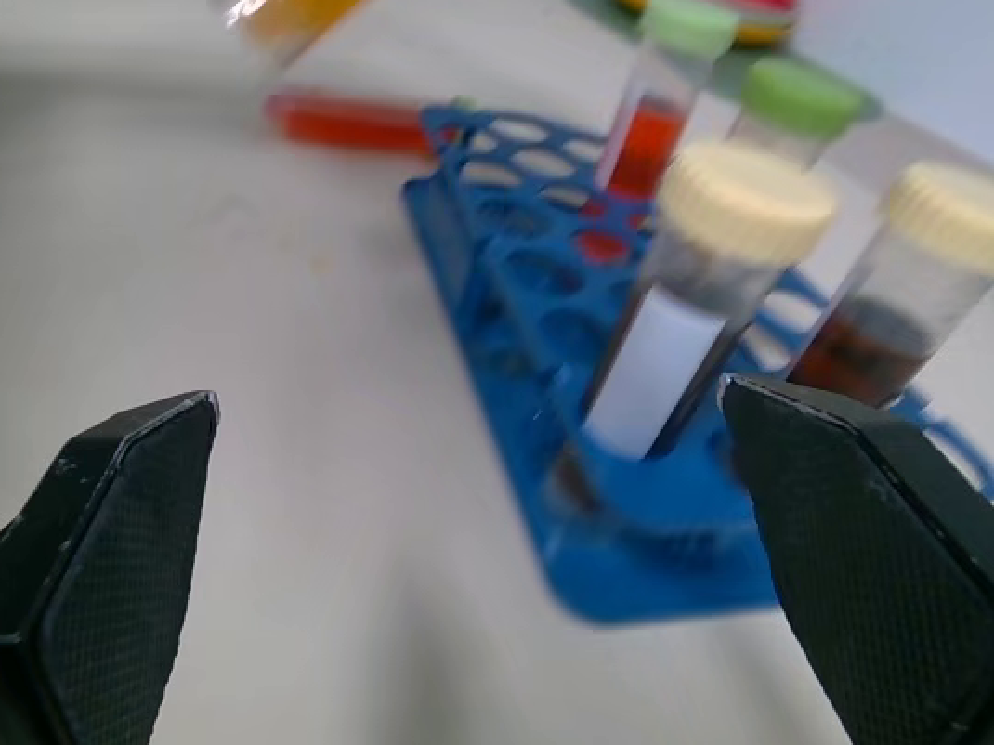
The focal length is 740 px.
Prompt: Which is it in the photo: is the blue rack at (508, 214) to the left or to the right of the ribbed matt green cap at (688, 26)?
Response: left

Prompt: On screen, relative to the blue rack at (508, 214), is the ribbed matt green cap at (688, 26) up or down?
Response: up

